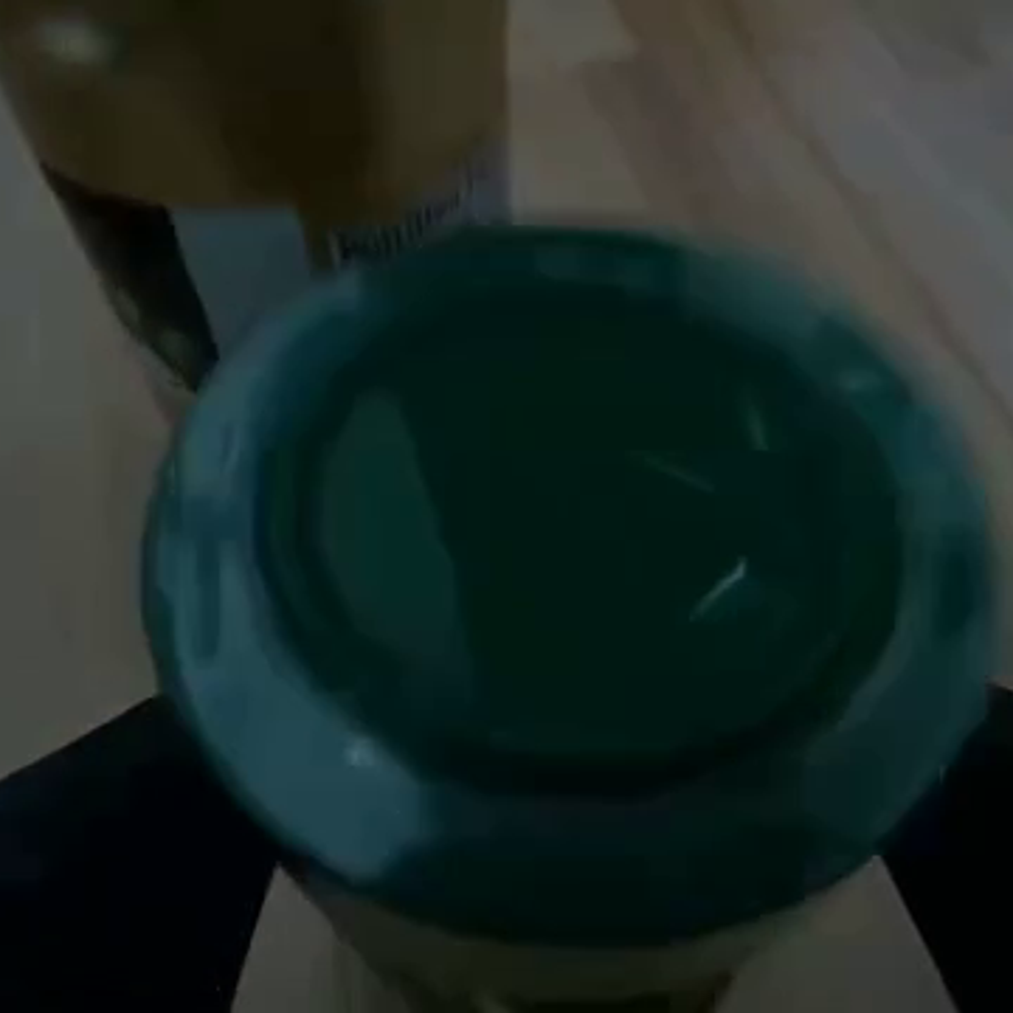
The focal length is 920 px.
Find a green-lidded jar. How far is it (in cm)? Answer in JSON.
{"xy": [575, 575], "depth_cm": 6.3}
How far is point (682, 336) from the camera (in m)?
0.071
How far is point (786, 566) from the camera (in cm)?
6.3
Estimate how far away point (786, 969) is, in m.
0.134
